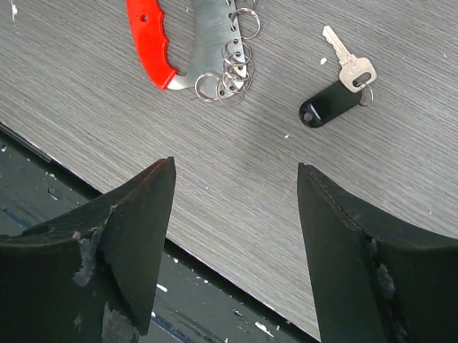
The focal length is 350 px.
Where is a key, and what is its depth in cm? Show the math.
Location: (354, 67)
Edges: (324, 28), (365, 85)
Span in the image = √((365 − 324)² + (85 − 28)²) = 70 px
Actual span ≈ 5.1 cm
Distance = focal length × actual span ÷ span in the image = 350 × 5.1 ÷ 70 = 25.5 cm
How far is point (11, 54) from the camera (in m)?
0.32
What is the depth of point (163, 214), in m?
0.13
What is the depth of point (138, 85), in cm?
28.9
